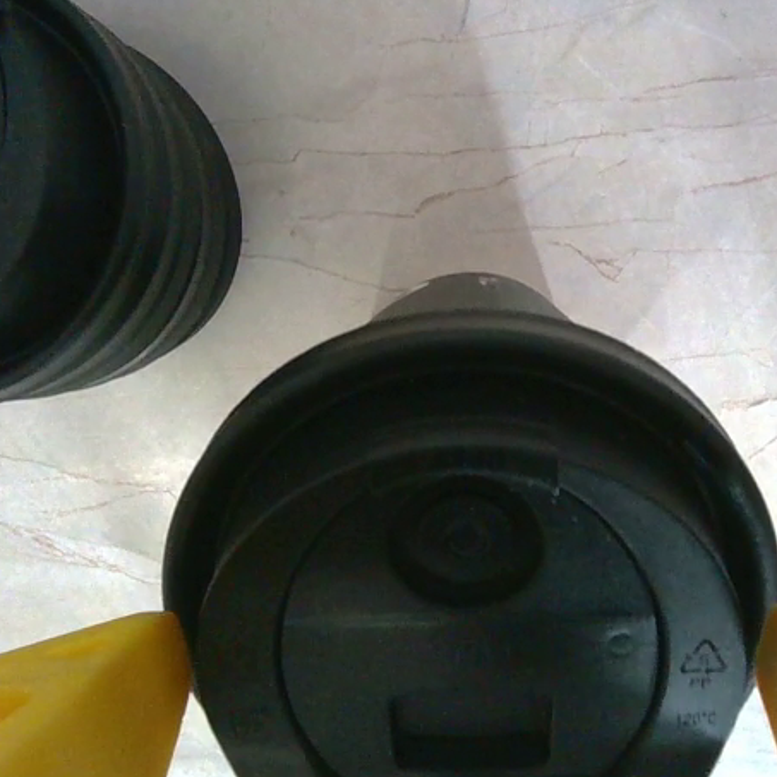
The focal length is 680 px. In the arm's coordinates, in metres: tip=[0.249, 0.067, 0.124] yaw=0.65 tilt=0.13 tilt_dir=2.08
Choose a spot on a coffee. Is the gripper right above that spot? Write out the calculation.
Coffee: pixel (469, 546)
Going straight down, the gripper lands at: (471, 647)
Gap right in the image ~ 0.000 m
Gap up in the image ~ 0.019 m
Image right, in the arm's axes = (cos(yaw), sin(yaw)) = (cos(0.65), sin(0.65)) = (0.796, 0.605)
Image up, in the arm's axes = (-sin(yaw), cos(yaw)) = (-0.605, 0.796)
Move = gap right * image right + gap up * image up = 0.000 * (0.796, 0.605) + 0.019 * (-0.605, 0.796) = (-0.011, 0.015) m
New position = tip + move = (0.249, 0.067) + (-0.011, 0.015) = (0.238, 0.082) m
Distance to move = sqrt((-0.011)**2 + 0.015**2) = 0.019 m
Lined up (within 0.02 m)? 0.019 < 0.02, so yes
